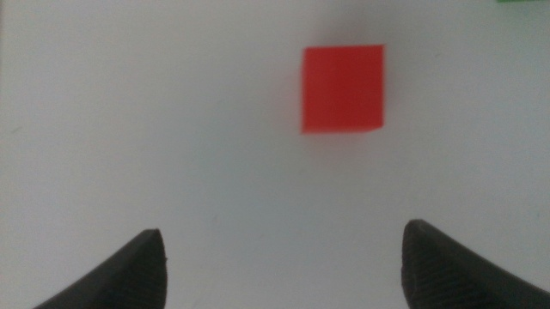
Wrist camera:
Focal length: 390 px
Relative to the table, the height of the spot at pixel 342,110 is 6 cm.
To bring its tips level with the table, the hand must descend 17 cm.
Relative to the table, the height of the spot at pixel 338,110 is 6 cm.
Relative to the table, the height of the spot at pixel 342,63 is 6 cm.
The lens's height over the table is 29 cm.
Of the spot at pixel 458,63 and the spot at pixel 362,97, the spot at pixel 362,97 is higher.
